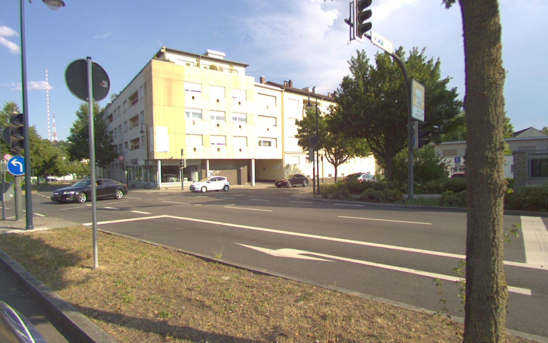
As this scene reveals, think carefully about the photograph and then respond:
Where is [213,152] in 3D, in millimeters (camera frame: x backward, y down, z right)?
(-35330, -2119, -6863)

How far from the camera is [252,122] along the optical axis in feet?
126

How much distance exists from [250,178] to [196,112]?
1535 centimetres

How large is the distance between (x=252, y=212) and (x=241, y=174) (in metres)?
27.5

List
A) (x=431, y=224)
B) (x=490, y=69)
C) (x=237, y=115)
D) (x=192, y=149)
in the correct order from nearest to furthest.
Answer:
(x=490, y=69) → (x=431, y=224) → (x=192, y=149) → (x=237, y=115)

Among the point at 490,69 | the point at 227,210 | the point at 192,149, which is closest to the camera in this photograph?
the point at 490,69

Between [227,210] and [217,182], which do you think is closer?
[227,210]

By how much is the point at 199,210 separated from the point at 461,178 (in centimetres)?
1289

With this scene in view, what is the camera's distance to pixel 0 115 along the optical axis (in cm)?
4142

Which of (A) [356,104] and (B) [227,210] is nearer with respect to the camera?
(B) [227,210]

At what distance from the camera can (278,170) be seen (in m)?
43.5

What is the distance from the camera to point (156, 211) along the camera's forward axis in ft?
44.5

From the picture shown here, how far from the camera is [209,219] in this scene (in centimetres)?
1059

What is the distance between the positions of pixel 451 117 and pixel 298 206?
33.8ft

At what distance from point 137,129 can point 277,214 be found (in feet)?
102

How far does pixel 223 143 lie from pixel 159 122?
24.9ft

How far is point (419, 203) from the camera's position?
13003 millimetres

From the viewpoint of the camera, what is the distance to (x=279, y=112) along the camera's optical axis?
4270 centimetres

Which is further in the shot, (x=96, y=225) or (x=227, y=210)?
(x=227, y=210)

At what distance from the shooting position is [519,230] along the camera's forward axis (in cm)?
778

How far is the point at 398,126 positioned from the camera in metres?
19.1

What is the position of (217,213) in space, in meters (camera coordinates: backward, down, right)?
(-12.57, 1.64, -2.28)

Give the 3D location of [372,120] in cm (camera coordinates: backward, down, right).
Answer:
(-1741, -276, 548)
